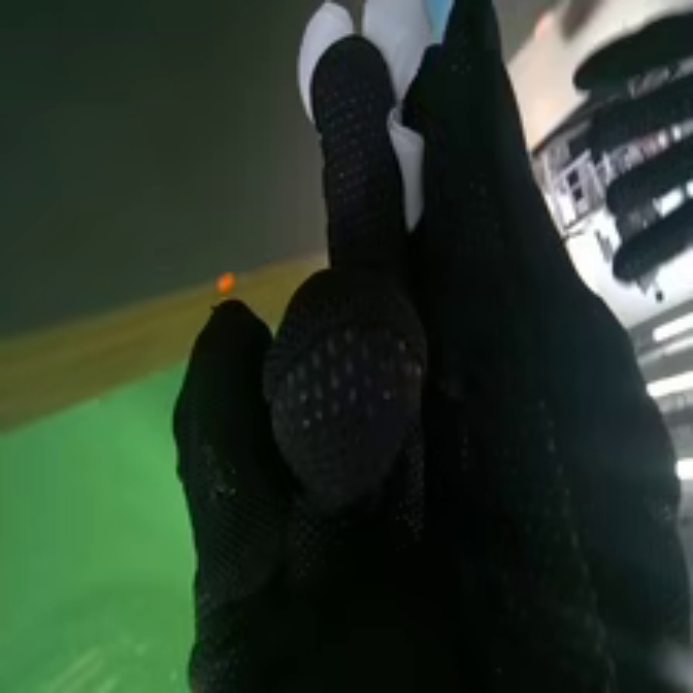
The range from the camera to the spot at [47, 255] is 18.2 cm.
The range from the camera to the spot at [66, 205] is 17.1 cm.
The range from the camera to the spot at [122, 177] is 17.8 cm.
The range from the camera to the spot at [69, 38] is 12.8 cm.
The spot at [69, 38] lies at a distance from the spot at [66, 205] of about 6.1 cm.
